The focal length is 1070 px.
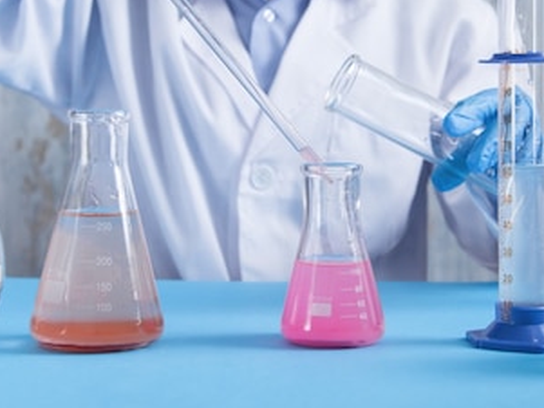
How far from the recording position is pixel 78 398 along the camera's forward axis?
0.71 m

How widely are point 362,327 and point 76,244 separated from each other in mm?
242

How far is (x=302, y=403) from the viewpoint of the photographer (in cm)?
71

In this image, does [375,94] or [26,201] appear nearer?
[375,94]

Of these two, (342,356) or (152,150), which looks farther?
(152,150)

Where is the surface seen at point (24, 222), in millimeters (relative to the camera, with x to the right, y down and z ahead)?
(-531, 41, 2264)

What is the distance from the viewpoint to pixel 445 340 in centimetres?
93

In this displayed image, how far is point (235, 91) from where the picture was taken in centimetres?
158

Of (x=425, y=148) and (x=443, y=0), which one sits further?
(x=443, y=0)

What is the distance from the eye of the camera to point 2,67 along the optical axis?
150cm

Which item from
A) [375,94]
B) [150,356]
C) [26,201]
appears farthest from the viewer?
[26,201]

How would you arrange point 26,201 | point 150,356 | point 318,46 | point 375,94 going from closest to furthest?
point 150,356
point 375,94
point 318,46
point 26,201

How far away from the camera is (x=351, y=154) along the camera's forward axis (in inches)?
61.8

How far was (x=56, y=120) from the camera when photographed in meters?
2.24

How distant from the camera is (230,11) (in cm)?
164

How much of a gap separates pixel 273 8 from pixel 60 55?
337 mm

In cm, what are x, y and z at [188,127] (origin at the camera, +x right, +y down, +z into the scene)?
(-13, -12, 162)

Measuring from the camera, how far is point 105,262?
84 cm

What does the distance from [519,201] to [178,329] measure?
319 millimetres

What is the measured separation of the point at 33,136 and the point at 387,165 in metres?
0.96

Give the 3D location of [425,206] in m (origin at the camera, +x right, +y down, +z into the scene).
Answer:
(0.25, 0.00, 1.73)

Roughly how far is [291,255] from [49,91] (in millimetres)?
456

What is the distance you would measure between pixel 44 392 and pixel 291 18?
1004 mm
